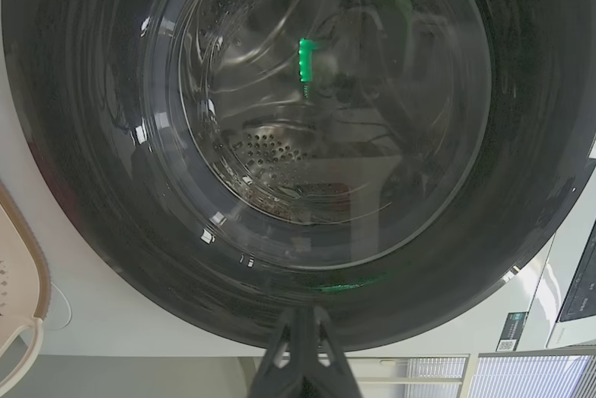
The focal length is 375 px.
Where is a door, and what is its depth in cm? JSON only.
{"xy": [546, 182], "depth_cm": 30.9}
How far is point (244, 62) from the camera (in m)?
0.339
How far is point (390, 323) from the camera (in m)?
0.392
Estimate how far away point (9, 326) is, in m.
0.397
